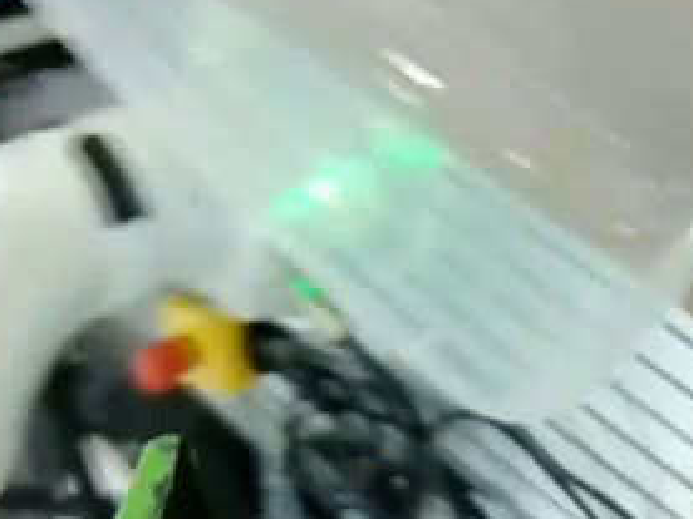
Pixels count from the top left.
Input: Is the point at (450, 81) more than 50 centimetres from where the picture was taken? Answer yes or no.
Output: No
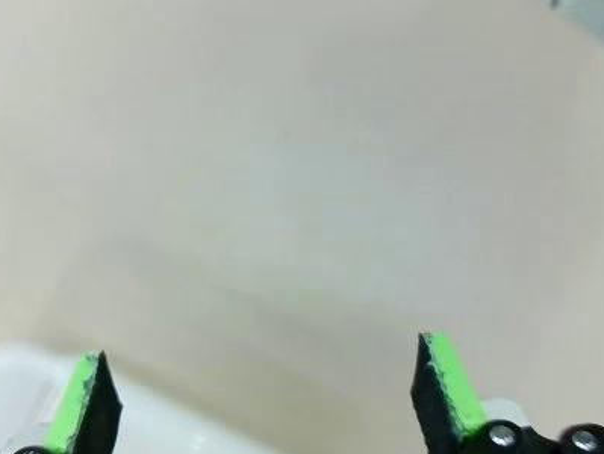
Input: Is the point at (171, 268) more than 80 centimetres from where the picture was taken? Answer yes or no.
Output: No
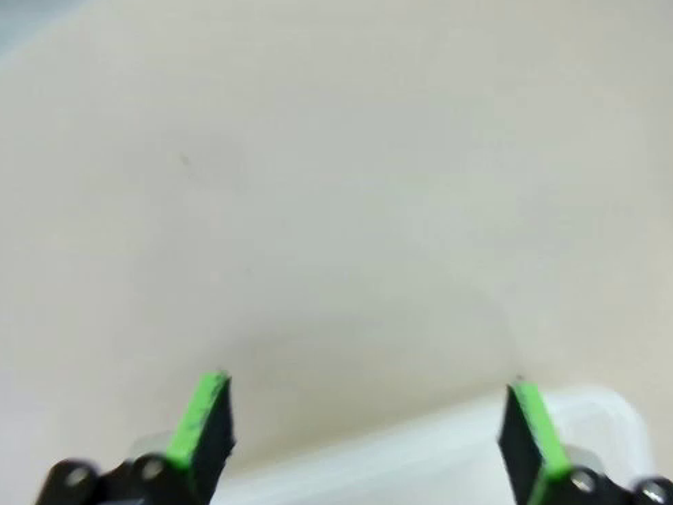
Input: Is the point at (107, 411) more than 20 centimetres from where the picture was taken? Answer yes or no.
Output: Yes
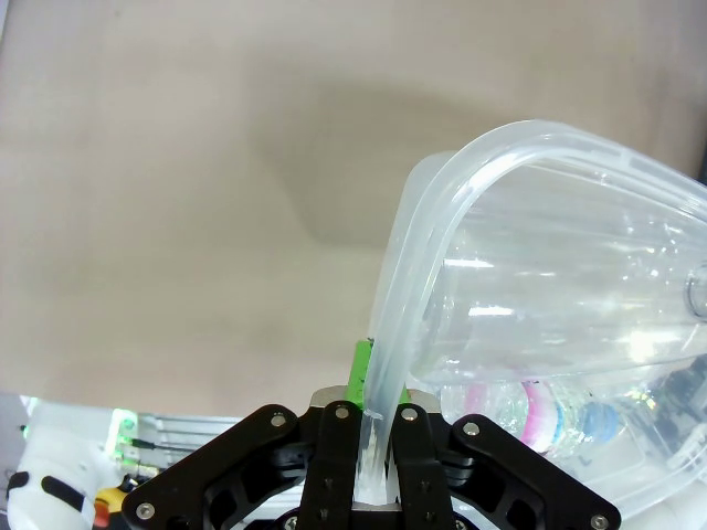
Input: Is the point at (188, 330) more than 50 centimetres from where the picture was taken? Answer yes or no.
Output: No
